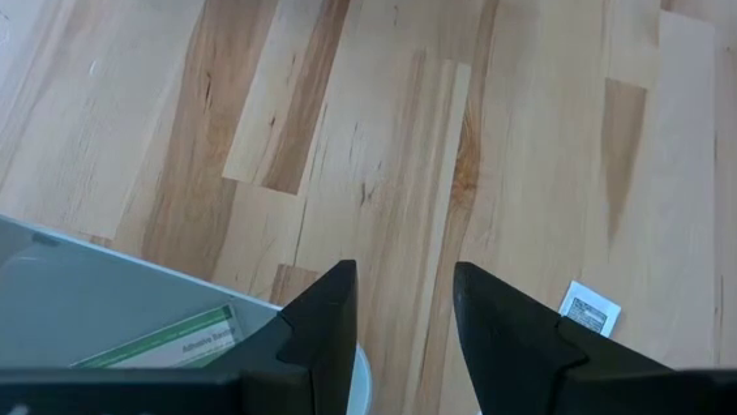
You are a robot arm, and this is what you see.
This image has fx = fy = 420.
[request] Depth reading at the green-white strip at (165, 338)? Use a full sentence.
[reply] Seen from the camera, the green-white strip at (165, 338) lies at a depth of 8.4 inches.
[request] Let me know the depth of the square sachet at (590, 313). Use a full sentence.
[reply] The square sachet at (590, 313) has a depth from the camera of 9.6 inches.
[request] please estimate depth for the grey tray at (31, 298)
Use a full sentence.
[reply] In this image, the depth of the grey tray at (31, 298) is roughly 8.3 inches.
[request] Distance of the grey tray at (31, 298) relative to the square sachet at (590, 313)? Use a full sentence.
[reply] The estimated distance from the grey tray at (31, 298) to the square sachet at (590, 313) is 11.8 inches.
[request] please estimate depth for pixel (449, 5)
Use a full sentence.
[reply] From the viewpoint of this photo, pixel (449, 5) is 11.2 inches away.
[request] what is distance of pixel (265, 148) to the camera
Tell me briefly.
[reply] Looking through the camera, pixel (265, 148) is about 9.7 inches away.
